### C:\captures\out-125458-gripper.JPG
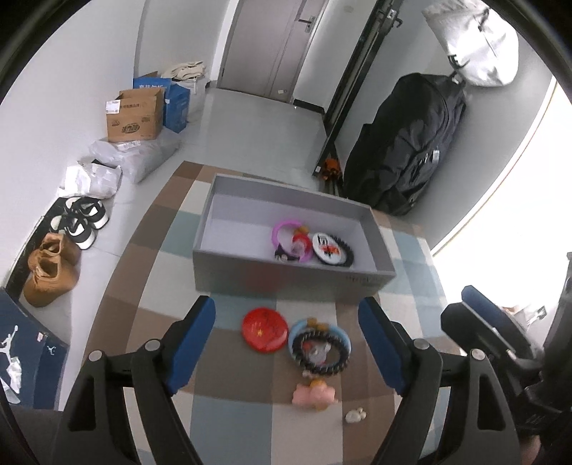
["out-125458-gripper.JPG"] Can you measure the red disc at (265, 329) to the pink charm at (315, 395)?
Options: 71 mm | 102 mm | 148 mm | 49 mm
71 mm

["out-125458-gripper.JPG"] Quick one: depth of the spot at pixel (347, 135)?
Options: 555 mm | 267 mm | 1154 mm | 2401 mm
1154 mm

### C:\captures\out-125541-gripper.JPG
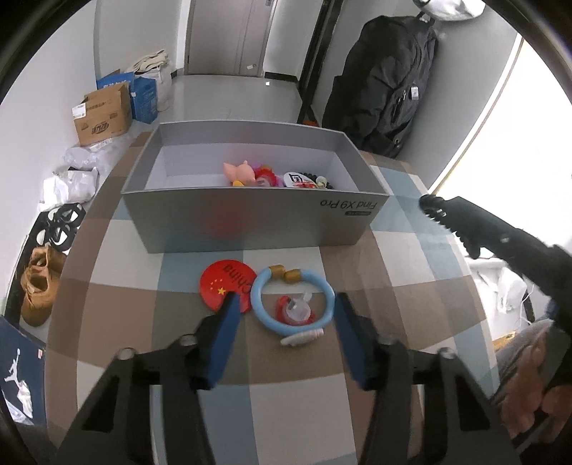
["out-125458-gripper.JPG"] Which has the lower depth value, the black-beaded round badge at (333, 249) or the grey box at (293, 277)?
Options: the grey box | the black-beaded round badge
the grey box

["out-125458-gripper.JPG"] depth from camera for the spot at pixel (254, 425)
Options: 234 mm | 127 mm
127 mm

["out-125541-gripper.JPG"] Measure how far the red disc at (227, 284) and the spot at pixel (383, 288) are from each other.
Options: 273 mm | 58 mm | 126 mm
126 mm

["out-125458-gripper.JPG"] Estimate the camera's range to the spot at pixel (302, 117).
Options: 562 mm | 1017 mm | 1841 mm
1841 mm

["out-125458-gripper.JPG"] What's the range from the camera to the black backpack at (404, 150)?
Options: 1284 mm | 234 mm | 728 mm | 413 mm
413 mm

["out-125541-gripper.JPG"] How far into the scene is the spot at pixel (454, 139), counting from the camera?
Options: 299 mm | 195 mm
299 mm

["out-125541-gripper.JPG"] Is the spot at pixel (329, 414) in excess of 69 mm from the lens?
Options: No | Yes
Yes

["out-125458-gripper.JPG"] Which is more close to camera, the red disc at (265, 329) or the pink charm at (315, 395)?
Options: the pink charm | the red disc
the pink charm

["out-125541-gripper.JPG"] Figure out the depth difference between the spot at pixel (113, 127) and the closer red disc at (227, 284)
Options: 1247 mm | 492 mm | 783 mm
492 mm

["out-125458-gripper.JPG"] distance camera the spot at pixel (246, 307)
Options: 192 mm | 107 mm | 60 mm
192 mm

